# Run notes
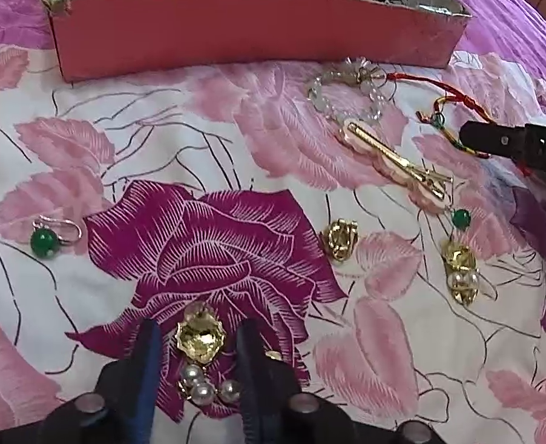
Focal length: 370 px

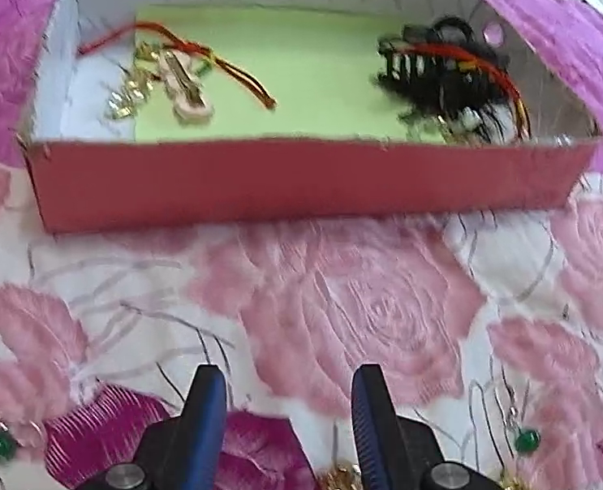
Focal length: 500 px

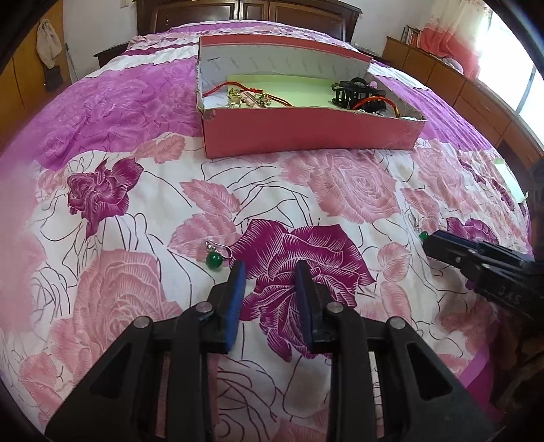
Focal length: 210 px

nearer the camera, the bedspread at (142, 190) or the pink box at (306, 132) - the bedspread
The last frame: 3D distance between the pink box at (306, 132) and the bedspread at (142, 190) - 13.9 cm
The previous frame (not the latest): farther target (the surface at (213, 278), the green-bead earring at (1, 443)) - the surface at (213, 278)
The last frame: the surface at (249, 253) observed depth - 12.1 cm
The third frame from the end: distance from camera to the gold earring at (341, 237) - 14.0 cm
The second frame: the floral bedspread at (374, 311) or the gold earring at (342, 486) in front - the gold earring
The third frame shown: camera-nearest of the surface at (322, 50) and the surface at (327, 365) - the surface at (327, 365)
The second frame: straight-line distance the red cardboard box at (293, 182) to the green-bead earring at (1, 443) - 13.7 cm
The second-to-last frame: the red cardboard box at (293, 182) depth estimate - 18.7 cm
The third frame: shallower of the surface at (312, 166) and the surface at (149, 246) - the surface at (149, 246)
